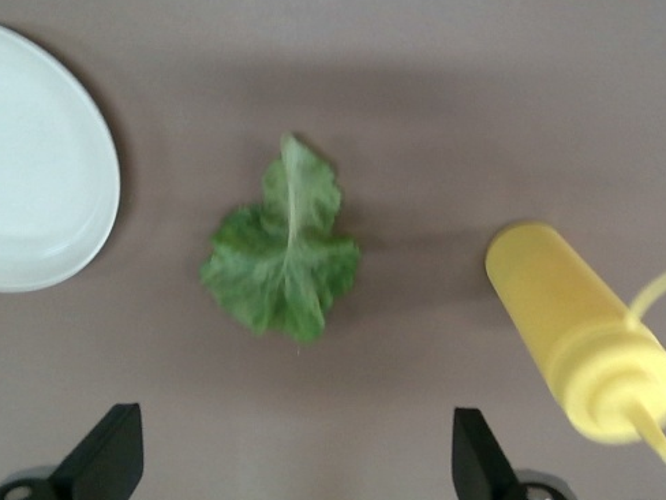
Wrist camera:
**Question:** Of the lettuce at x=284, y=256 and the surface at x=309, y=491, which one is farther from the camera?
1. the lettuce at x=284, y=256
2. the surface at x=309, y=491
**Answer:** 2

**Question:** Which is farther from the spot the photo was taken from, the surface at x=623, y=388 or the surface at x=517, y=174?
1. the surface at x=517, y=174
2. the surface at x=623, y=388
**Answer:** 1

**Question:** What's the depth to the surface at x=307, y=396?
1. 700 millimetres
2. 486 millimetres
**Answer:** 2

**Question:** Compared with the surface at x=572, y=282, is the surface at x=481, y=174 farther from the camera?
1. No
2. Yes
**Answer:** 2

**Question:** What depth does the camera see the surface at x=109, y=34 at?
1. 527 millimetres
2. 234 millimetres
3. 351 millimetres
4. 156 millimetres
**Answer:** 3

